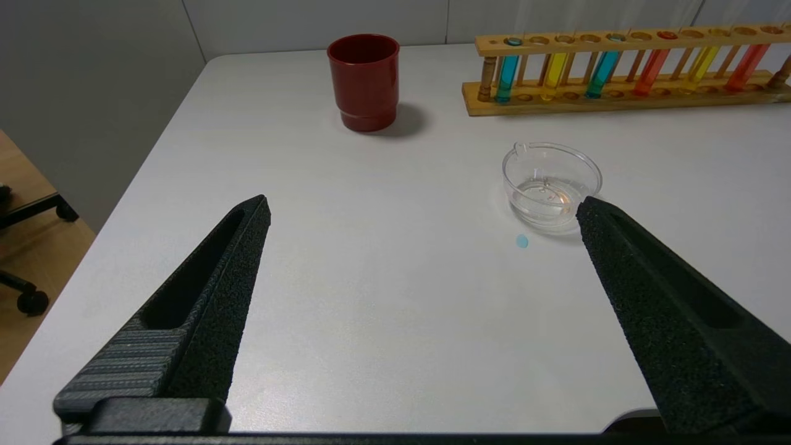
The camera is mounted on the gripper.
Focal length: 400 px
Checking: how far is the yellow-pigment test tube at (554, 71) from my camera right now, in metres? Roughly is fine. 0.49 m
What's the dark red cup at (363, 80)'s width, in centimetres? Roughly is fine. 7 cm
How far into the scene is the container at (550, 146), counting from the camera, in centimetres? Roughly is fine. 40 cm
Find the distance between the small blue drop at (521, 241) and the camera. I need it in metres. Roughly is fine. 0.36 m
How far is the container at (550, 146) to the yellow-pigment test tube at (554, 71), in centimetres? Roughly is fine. 14 cm
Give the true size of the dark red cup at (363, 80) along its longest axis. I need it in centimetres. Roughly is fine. 12 cm
